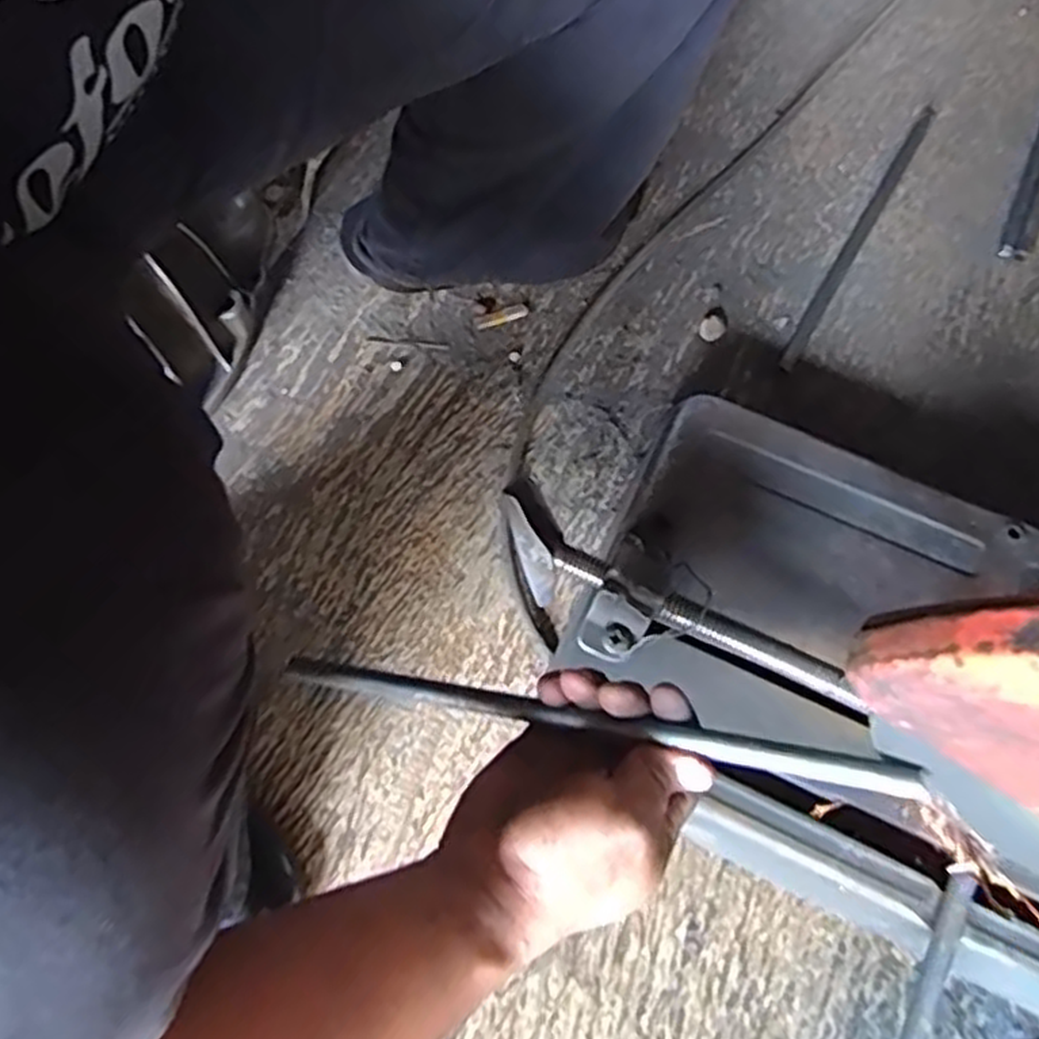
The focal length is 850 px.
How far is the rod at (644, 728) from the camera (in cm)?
38.7
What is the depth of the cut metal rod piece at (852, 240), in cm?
70.2
